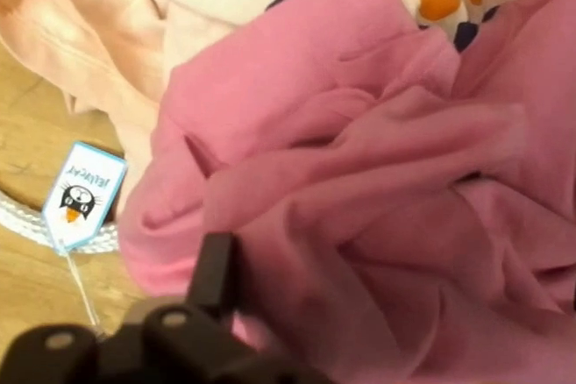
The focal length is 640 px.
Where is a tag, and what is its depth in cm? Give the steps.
Position in the image: (88, 181)
Edges: (58, 249), (101, 151)
Size in pixels = √((101 − 58)² + (249 − 151)²) = 107 px
Real size ≈ 5.3 cm
Depth = focal length × real size ÷ size in pixels = 640 × 5.3 ÷ 107 = 31.7 cm
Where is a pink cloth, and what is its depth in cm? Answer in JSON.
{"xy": [400, 168], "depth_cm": 15.3}
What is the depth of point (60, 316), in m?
0.351
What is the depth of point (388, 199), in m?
0.153
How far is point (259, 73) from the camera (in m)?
0.188
